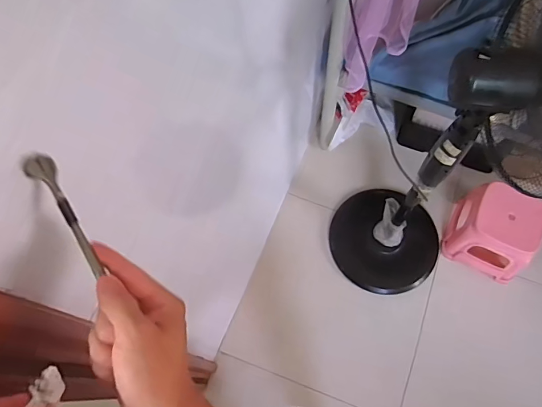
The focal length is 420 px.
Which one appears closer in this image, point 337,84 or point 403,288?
point 337,84

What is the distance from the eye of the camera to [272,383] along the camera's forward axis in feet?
4.615

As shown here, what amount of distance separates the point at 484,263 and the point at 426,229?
0.220 m

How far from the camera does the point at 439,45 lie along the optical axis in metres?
1.201

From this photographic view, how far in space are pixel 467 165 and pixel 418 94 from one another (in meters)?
0.438

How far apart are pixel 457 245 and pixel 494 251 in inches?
4.54

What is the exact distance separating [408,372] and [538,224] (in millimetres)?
616

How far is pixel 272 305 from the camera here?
4.859ft

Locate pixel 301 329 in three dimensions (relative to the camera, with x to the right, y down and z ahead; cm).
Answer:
(11.2, 44.5, 148.9)

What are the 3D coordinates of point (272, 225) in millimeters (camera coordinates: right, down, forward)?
(10, 80, 1547)

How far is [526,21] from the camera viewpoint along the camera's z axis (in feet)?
2.407

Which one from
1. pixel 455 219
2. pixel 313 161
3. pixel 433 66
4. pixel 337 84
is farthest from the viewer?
pixel 313 161

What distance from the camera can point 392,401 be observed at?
1.306 m

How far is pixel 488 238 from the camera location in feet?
4.222

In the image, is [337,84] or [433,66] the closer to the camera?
[433,66]

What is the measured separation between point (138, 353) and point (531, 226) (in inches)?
49.94

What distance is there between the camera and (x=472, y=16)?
1.218 meters

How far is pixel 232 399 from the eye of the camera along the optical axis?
135.6cm

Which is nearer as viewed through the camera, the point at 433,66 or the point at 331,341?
the point at 433,66

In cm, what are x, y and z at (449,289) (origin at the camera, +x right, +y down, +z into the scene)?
(60.6, 29.3, 137.8)

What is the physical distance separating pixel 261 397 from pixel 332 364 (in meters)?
0.263

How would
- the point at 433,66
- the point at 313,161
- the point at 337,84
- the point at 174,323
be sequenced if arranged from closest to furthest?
1. the point at 174,323
2. the point at 433,66
3. the point at 337,84
4. the point at 313,161

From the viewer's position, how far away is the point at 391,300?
1.464 metres
